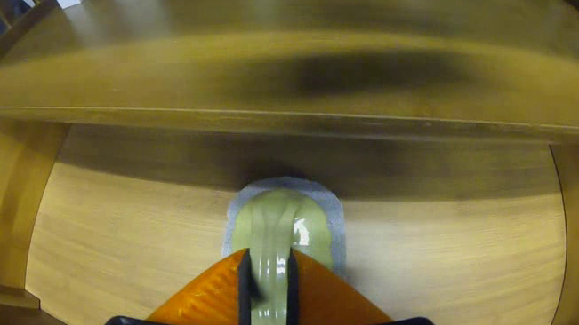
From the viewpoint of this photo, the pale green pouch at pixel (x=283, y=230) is 5.7 in away.
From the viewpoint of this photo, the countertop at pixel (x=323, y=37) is 4.5 in away.
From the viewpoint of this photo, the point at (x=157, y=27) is 5.2 in away.
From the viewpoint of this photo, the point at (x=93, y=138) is 9.7 in away.
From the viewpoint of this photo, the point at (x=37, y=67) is 5.2 in away.
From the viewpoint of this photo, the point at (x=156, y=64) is 4.5 in away.
